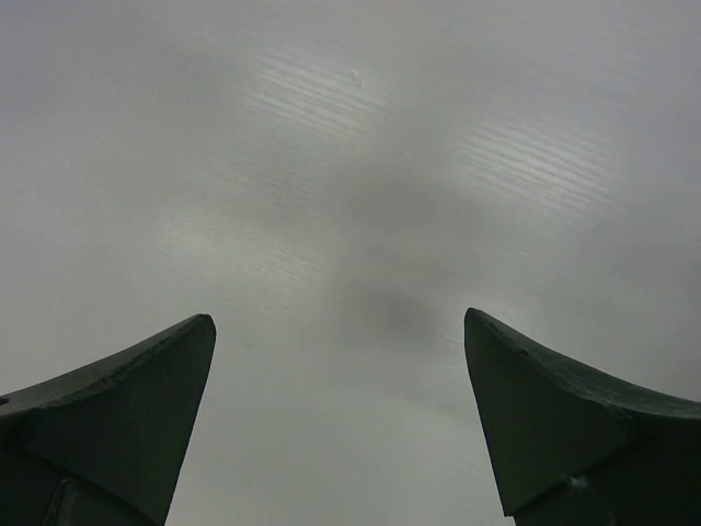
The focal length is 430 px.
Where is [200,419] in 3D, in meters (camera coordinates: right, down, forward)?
(-0.102, 0.103, 0.291)

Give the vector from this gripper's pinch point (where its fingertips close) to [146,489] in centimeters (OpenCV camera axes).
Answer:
(-4.3, 3.3, -4.9)

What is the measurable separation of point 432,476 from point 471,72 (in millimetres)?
234

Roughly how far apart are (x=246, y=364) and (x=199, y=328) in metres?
0.147

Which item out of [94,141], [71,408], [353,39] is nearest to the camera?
[71,408]

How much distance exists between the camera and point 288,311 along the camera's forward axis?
0.854 feet

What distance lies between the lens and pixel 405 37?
213 millimetres

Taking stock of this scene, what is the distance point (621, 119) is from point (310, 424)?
0.793ft

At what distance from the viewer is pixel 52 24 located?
0.806 ft

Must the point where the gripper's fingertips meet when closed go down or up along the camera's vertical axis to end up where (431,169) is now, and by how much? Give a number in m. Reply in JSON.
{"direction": "up", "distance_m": 0.070}

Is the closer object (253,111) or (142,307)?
(253,111)

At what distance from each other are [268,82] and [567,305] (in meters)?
0.199

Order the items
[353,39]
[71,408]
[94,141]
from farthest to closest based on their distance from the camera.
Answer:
[94,141], [353,39], [71,408]

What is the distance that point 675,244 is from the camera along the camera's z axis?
213 millimetres

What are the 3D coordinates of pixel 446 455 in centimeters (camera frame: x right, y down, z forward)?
(5.7, 11.6, 26.4)

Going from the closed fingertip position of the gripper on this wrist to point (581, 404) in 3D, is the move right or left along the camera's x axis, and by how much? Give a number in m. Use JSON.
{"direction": "right", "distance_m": 0.044}

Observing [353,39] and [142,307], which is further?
[142,307]

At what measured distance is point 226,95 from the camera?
23.6 cm

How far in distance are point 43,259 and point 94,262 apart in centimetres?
3.9

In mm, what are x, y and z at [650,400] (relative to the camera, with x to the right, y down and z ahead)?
(51, 23, 73)

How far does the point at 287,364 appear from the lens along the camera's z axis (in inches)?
10.59

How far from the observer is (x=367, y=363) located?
0.849 ft

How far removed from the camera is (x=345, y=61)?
0.221 meters

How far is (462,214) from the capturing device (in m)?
0.228

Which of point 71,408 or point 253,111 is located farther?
point 253,111

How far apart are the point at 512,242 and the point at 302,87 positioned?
0.450ft

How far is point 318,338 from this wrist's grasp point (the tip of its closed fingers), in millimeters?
115
